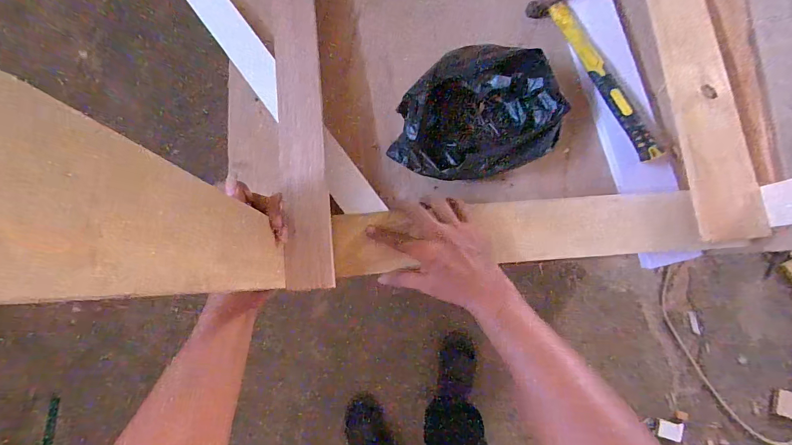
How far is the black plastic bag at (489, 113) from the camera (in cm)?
48.7
